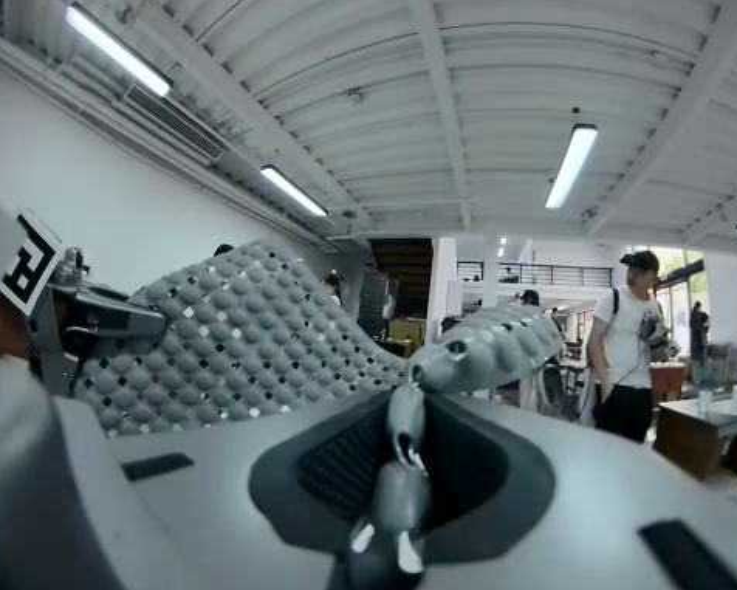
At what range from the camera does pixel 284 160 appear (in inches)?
100.64

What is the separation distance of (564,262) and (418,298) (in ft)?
10.407

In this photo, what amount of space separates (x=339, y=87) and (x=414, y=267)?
3.222 meters

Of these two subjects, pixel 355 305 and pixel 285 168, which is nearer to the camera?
pixel 285 168

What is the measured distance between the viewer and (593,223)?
92.75 inches

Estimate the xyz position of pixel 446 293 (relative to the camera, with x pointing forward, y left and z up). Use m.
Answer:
(3.949, -1.362, 0.012)

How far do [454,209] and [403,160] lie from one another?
1250 millimetres

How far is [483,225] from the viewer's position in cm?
315.4

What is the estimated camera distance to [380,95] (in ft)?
5.273

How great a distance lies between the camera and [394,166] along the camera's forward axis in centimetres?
255.3

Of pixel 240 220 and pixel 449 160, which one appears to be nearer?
pixel 449 160

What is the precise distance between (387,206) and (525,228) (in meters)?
2.161

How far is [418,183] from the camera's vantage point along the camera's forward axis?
110.54 inches

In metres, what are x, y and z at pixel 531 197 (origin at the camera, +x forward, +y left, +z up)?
(2.627, -2.285, 1.370)

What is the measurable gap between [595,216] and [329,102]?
3.781 m

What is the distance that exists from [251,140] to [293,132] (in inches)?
19.94

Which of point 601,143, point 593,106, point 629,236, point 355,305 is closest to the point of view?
point 593,106

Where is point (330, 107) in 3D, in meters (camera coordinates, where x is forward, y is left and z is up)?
(1.803, 0.419, 1.711)

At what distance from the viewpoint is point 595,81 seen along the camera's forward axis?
0.847 m

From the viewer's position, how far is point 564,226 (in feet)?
8.745

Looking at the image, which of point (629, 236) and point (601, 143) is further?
point (629, 236)

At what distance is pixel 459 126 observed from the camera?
178.9 centimetres

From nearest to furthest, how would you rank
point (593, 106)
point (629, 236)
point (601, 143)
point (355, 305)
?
point (593, 106)
point (601, 143)
point (629, 236)
point (355, 305)
